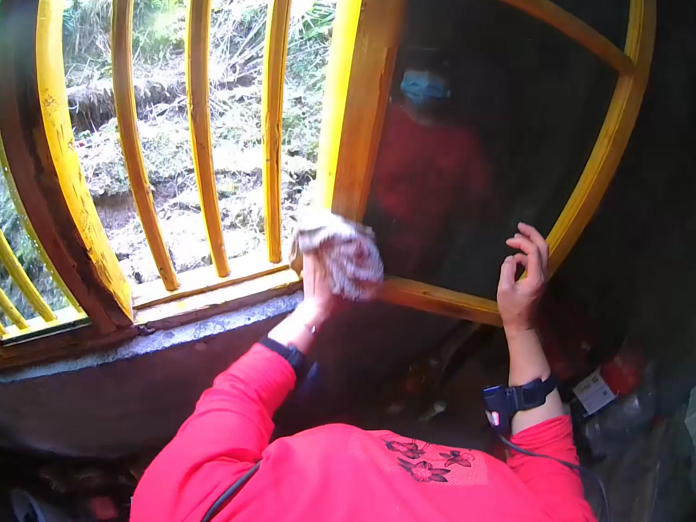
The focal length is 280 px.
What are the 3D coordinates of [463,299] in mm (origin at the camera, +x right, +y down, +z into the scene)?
(214, 73, 496)

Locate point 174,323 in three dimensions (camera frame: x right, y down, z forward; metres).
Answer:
(-0.316, 0.117, 0.441)

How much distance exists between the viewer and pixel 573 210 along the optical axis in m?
0.336

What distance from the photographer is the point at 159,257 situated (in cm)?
39.7

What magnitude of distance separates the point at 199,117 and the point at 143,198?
0.466ft

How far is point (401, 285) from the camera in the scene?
519mm

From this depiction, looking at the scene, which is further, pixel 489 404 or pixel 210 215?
pixel 210 215

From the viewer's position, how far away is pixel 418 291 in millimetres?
510

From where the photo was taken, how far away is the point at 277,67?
12.12 inches

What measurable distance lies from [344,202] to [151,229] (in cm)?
30.3

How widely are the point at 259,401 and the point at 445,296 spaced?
36.6 cm

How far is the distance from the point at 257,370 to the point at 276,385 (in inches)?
1.28

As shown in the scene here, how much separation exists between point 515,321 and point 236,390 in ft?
1.159

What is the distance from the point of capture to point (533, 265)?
0.295m

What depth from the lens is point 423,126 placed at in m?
0.632

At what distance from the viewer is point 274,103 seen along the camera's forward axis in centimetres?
34.1

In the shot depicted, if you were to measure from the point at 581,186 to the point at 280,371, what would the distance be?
51.4 cm

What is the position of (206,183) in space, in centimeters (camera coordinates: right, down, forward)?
(-20.9, -11.3, 37.1)

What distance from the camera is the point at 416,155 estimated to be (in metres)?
0.644
